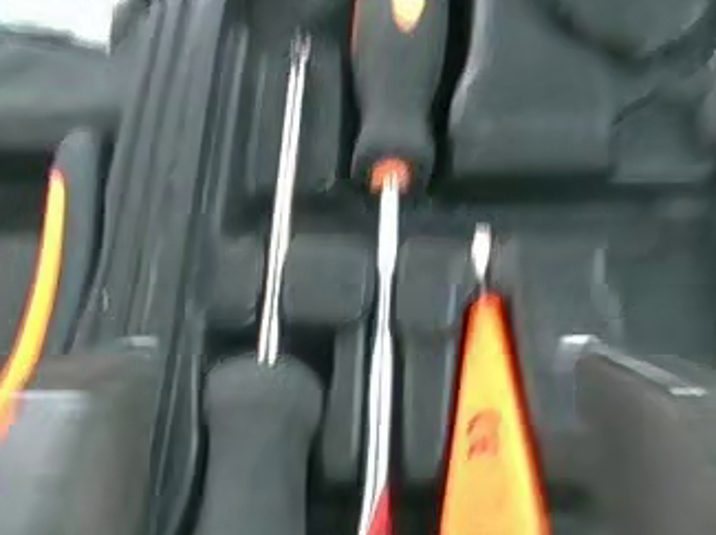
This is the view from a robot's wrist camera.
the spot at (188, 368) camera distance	0.164 meters.
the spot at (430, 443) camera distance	0.158 meters.
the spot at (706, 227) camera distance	0.192 meters.
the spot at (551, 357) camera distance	0.163 meters.
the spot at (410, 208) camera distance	0.192 meters.
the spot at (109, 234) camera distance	0.179 meters.
